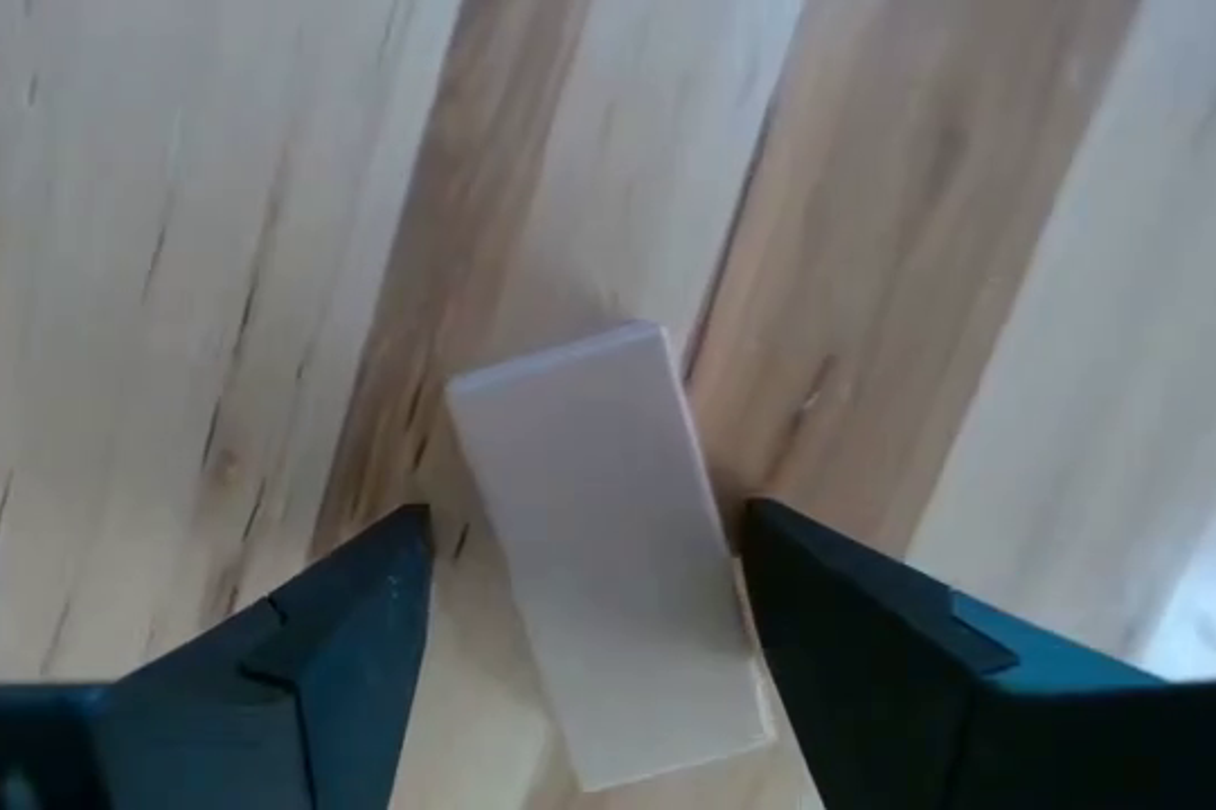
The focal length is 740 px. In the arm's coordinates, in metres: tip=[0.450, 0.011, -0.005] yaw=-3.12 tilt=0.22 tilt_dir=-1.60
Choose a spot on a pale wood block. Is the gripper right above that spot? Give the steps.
Pale wood block: at (613, 563)
Spot straight below the gripper: (596, 531)
Offset right in the image: about 0.002 m
Offset up in the image: about -0.002 m
Image right, in the arm's axes = (cos(yaw), sin(yaw)) = (cos(-3.12), sin(-3.12)) = (-1.000, -0.022)
Image up, in the arm's axes = (-sin(yaw), cos(yaw)) = (0.022, -1.000)
Move = offset right * image right + offset up * image up = 0.002 * (-1.000, -0.022) + (-0.002) * (0.022, -1.000) = (-0.002, 0.002) m
New position = tip + move = (0.450, 0.011) + (-0.002, 0.002) = (0.448, 0.013) m
Distance to move = sqrt((-0.002)^2 + 0.002^2) = 0.003 m
Lined up (within 0.02 m)? 0.003 < 0.02, so yes
